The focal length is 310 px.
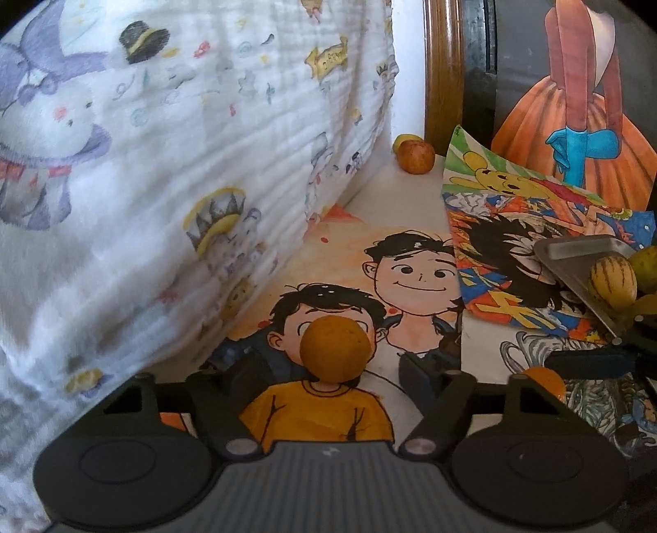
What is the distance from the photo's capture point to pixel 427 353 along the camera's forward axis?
17.3 centimetres

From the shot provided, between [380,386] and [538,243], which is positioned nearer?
[380,386]

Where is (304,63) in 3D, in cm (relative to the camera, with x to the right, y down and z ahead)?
(-1.5, -12.3, 13.7)

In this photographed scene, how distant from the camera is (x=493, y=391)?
8.3cm

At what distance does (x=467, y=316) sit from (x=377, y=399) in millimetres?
84

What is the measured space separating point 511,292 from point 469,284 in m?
0.037

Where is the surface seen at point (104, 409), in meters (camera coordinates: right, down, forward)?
(-0.066, 0.036, 0.064)

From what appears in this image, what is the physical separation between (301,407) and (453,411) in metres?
0.090

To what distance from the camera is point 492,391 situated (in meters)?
0.083

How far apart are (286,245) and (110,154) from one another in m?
0.125

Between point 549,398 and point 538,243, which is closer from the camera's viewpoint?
point 549,398

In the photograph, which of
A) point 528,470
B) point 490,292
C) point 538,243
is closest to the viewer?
point 528,470

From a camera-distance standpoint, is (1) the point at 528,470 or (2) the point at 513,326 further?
(2) the point at 513,326

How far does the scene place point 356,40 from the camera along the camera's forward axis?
190 millimetres

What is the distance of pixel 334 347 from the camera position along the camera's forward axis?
14.6 cm

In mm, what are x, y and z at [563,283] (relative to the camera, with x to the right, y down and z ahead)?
(216, 0, 222)

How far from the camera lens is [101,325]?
6.8 centimetres

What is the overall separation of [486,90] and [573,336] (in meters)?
0.721

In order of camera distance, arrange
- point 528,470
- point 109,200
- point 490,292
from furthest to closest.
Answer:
point 490,292 > point 109,200 > point 528,470

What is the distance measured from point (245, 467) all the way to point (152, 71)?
108 mm

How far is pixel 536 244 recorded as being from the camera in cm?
25.8

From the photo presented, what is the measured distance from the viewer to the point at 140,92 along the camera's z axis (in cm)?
6.3

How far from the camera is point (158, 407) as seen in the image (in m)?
0.079
